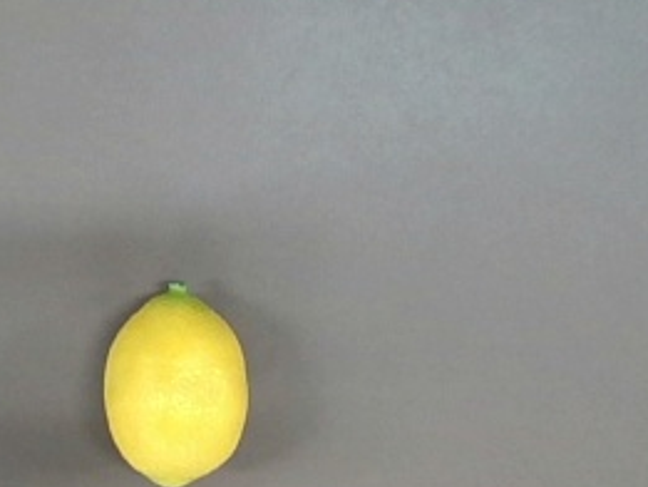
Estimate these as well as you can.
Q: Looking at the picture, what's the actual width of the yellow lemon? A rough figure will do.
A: around 75 mm
